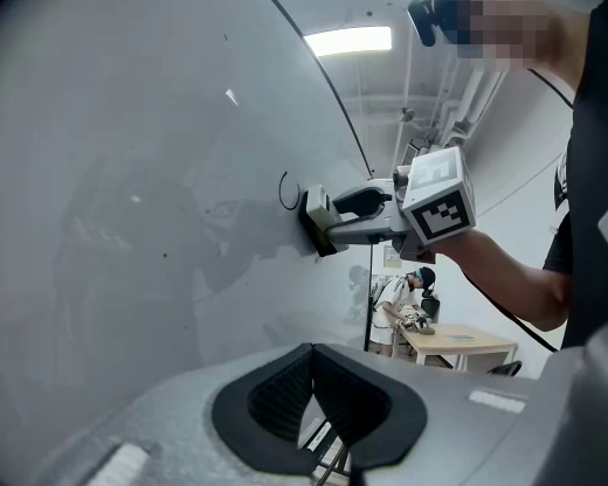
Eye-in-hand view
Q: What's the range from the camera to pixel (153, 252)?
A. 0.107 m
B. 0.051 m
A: A
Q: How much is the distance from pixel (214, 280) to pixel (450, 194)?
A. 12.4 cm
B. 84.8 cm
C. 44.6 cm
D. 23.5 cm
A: D
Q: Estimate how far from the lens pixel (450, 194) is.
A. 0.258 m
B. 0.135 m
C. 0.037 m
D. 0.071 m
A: B
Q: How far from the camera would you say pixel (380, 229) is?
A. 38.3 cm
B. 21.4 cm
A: B
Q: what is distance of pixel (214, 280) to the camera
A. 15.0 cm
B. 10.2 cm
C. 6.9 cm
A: A
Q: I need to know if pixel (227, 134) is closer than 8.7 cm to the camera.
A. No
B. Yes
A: A
